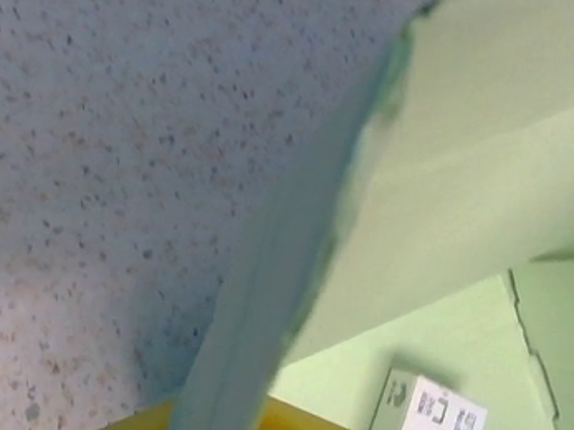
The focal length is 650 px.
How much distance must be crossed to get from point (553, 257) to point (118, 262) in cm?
14.9

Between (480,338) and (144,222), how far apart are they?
0.426ft

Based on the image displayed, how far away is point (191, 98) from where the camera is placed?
0.797ft

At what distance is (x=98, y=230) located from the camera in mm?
218

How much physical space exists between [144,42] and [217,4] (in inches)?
1.42

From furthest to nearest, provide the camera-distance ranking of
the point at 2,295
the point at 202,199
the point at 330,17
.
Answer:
1. the point at 330,17
2. the point at 202,199
3. the point at 2,295

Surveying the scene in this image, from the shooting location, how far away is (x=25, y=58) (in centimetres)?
22.4

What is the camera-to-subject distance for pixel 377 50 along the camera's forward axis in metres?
0.279

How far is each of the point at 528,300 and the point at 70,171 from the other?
17.3 centimetres

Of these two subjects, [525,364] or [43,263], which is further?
[525,364]

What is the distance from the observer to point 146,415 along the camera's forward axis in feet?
0.267

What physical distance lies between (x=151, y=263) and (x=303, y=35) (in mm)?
116

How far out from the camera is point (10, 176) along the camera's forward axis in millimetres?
212

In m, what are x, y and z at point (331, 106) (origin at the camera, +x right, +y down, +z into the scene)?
(0.018, -0.044, 0.263)

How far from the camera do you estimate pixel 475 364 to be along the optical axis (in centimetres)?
24.5

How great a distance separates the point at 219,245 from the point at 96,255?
44mm

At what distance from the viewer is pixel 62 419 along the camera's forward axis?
0.654 feet

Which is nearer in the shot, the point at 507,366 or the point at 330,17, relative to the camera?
the point at 507,366

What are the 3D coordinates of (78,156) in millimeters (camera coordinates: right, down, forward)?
(-74, -21, 222)

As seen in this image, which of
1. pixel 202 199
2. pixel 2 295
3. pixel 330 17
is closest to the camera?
pixel 2 295

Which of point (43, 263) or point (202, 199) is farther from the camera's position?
point (202, 199)

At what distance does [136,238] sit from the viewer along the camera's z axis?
0.728 ft

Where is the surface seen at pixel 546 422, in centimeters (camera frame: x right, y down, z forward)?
(9.6, 7.7, 25.3)
